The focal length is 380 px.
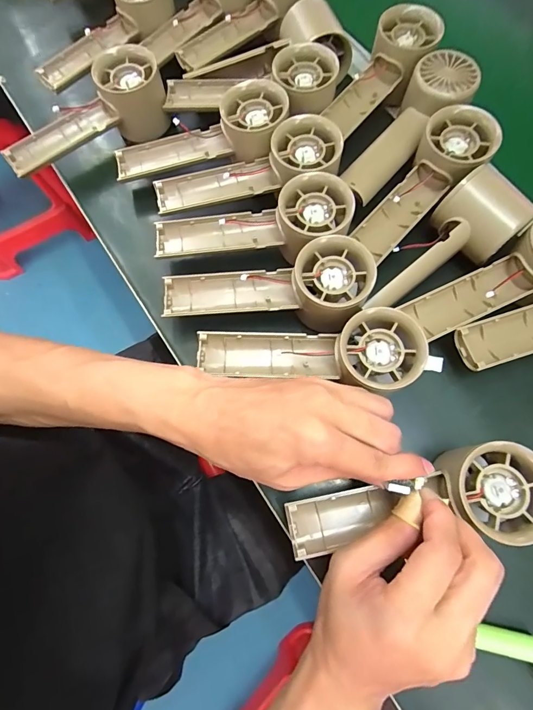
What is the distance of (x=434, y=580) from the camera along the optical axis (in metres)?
0.180

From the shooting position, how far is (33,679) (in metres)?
0.237

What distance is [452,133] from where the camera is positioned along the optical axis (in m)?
0.309

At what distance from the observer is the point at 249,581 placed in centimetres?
43.0

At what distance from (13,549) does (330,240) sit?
30.8cm

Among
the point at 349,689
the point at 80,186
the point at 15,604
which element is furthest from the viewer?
the point at 80,186

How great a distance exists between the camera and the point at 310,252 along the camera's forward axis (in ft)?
0.911

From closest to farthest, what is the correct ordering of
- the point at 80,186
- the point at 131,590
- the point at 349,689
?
the point at 349,689, the point at 131,590, the point at 80,186

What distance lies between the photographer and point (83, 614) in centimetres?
28.3

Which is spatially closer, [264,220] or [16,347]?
[16,347]

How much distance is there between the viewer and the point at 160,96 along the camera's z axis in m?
0.347

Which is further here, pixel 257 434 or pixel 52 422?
pixel 52 422

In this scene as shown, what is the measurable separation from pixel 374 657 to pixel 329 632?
0.095 ft

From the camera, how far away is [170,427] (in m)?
0.226

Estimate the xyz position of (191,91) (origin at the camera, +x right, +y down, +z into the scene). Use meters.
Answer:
(-0.072, -0.252, 0.363)

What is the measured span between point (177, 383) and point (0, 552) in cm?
16.4

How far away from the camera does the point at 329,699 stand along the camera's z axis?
0.209m

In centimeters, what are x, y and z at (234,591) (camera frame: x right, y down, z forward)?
(-3.6, 26.5, 42.5)

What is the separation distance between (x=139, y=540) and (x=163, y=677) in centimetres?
14.9

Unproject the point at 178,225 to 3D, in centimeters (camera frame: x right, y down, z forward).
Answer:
(-7.3, -10.8, 31.6)

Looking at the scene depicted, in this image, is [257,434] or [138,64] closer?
[257,434]

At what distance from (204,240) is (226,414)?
16.7 cm

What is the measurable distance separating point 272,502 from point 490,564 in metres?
0.139
